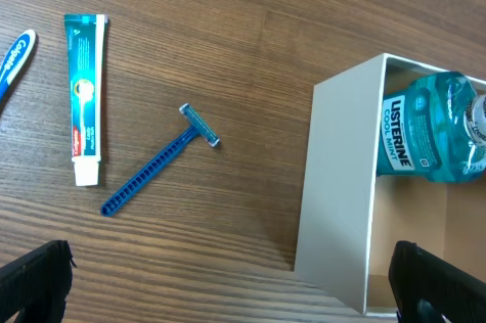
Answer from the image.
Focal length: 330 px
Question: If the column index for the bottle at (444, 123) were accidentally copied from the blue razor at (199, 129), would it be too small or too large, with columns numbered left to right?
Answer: too small

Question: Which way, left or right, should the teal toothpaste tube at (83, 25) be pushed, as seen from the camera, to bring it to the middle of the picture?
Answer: right

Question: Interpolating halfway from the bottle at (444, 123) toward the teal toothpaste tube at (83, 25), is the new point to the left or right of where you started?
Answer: left

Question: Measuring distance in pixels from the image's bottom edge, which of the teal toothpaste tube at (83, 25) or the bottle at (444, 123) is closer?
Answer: the bottle

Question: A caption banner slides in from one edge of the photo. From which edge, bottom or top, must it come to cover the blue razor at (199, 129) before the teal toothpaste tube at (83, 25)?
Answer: bottom

